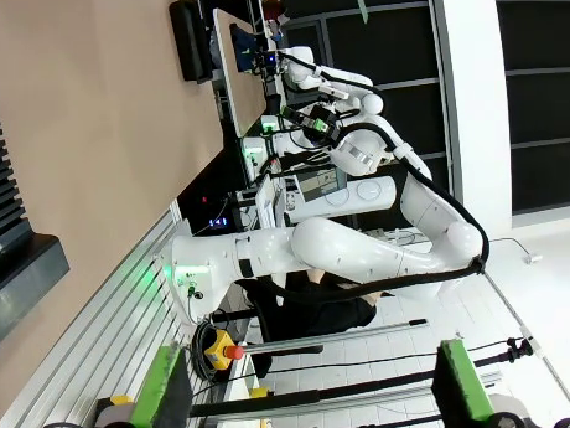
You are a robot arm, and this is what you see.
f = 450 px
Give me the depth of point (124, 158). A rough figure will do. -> 0.56 m
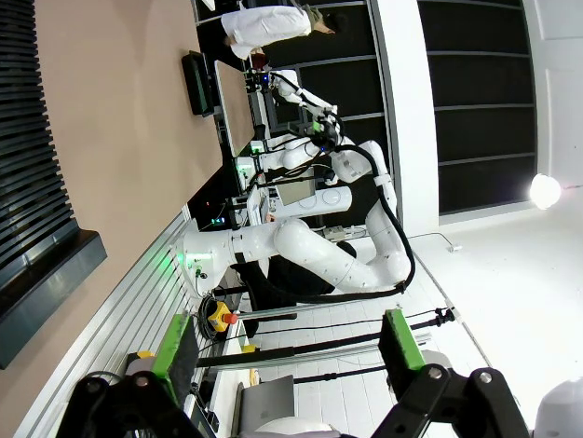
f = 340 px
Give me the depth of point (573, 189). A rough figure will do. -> 4.22 m
